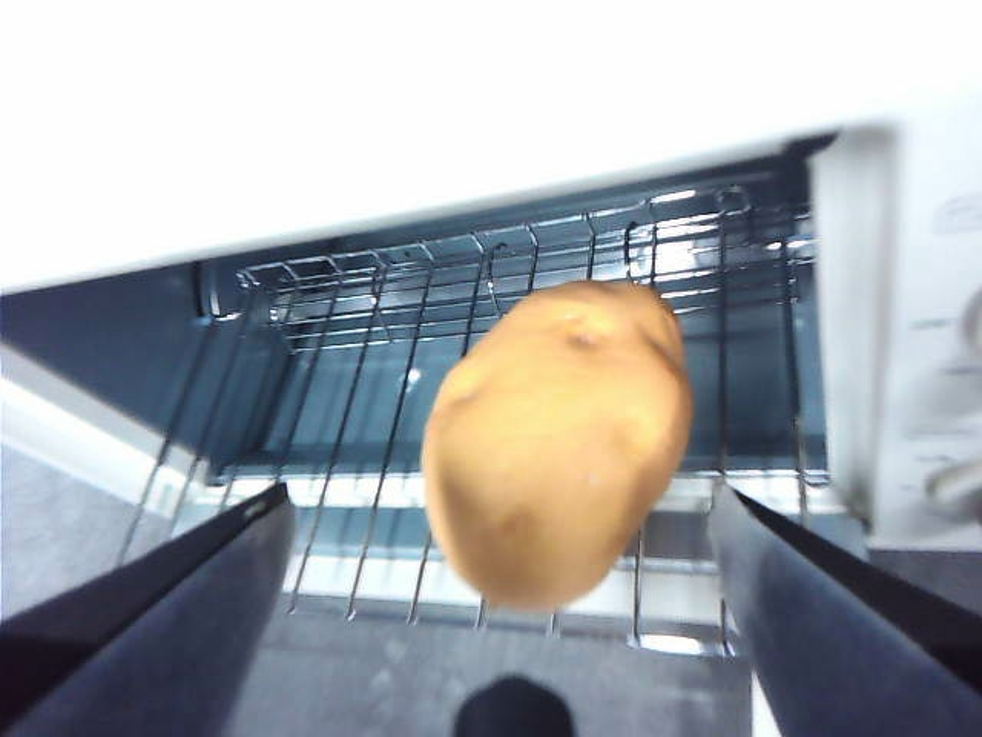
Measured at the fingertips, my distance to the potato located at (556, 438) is 2.4 cm.
